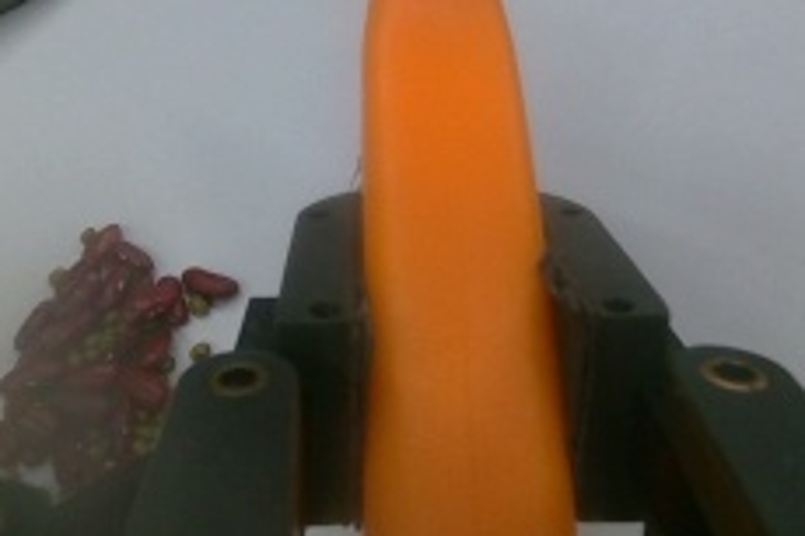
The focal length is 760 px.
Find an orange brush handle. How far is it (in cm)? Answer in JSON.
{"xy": [470, 534], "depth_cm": 7.3}
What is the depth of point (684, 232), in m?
0.203
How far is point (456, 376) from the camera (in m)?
0.082
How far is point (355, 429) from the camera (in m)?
0.080
